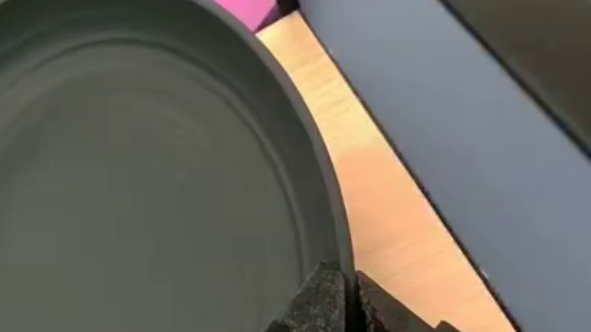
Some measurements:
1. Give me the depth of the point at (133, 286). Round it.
From the look of it, the point at (133, 286) is 15 cm from the camera.
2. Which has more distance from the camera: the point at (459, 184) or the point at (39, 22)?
Comparing the point at (459, 184) and the point at (39, 22), the more distant object is the point at (459, 184).
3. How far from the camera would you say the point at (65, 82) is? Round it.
The point at (65, 82) appears at a camera distance of 17 cm.
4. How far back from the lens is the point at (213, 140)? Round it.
The z-distance from the camera to the point at (213, 140) is 14 cm.
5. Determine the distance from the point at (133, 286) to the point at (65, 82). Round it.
The point at (65, 82) lies at a distance from the point at (133, 286) of about 8 cm.
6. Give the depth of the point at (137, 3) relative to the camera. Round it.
The camera is separated from the point at (137, 3) by 15 cm.
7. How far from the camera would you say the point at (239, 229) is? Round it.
From where the picture was taken, the point at (239, 229) is about 14 cm away.
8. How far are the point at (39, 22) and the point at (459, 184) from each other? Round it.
The real-world distance between the point at (39, 22) and the point at (459, 184) is approximately 19 cm.
